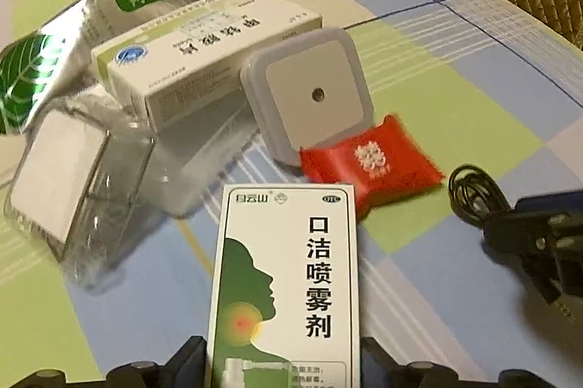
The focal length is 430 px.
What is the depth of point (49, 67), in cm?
23.2
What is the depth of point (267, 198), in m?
0.170
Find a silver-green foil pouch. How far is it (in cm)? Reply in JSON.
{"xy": [60, 57], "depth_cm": 23.2}
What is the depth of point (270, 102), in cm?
20.8
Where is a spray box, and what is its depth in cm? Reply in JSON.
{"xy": [283, 319], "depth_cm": 14.8}
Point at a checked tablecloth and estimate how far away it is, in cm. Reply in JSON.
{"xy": [437, 92], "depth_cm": 27.4}
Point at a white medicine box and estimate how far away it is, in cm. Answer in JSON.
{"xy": [205, 57], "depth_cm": 20.7}
